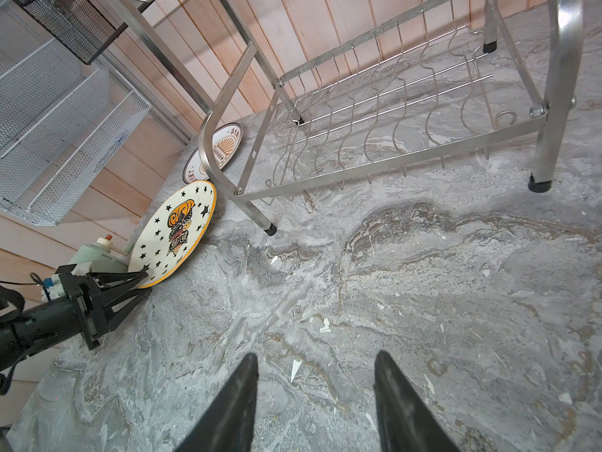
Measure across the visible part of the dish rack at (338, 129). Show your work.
Actual span: about 33.2 cm
Edges: (206, 117), (567, 117)
Span in the image = 567 - 206 = 361 px
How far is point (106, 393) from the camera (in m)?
0.370
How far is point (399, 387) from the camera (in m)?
0.085
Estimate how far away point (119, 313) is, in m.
0.396
